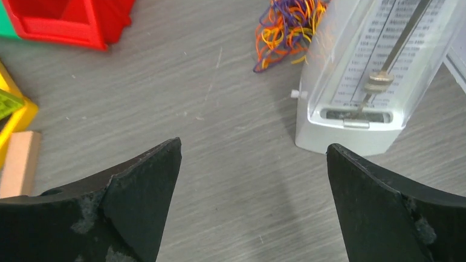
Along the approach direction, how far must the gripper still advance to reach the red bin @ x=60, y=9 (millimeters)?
around 266 mm

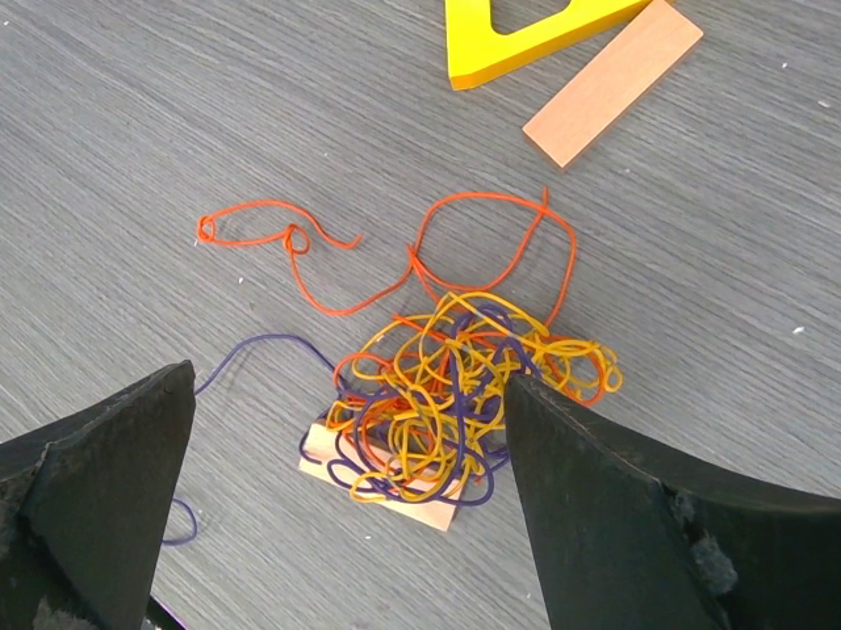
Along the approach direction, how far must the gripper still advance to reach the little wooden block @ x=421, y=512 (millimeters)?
around 13 mm

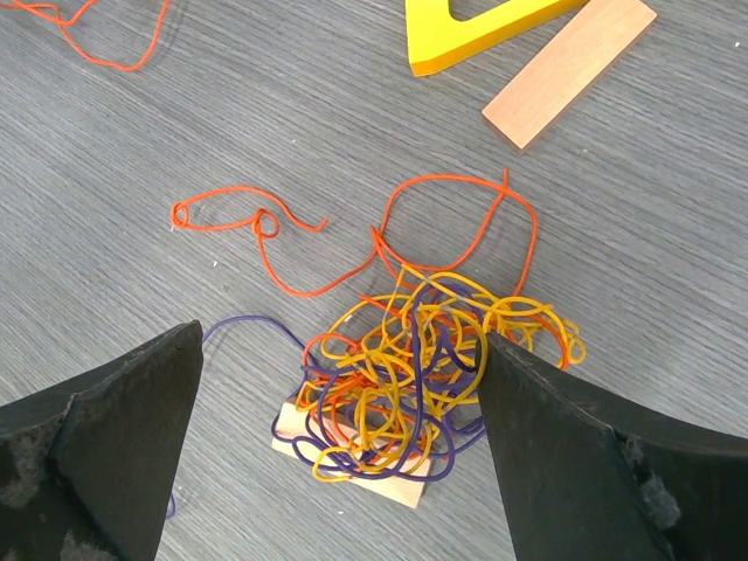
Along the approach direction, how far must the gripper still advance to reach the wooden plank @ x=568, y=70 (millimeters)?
around 125 mm

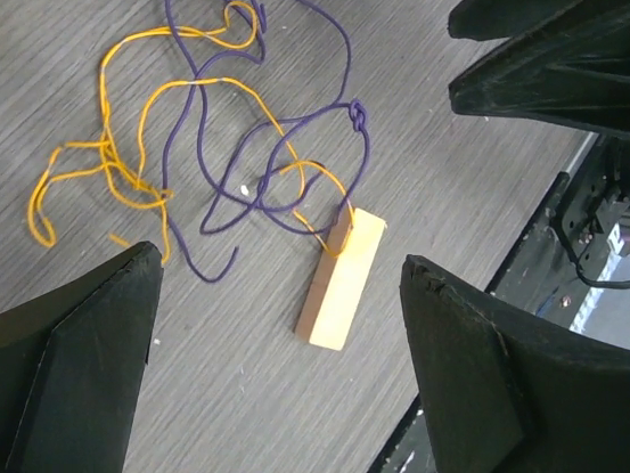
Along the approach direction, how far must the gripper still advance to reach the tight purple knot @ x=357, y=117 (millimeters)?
around 127 mm

